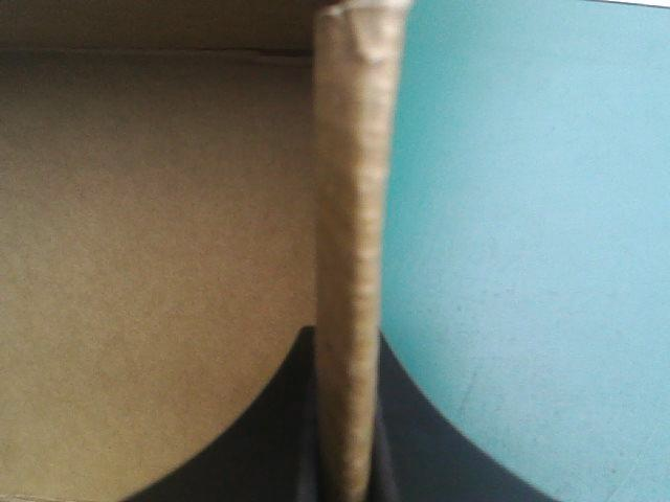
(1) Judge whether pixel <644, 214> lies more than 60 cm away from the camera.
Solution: nope
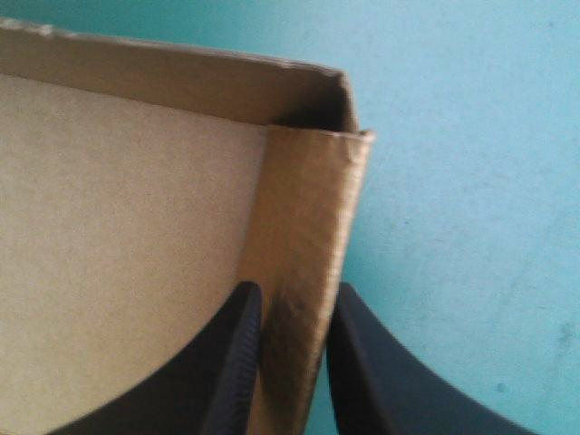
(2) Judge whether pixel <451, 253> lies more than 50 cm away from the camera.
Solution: nope
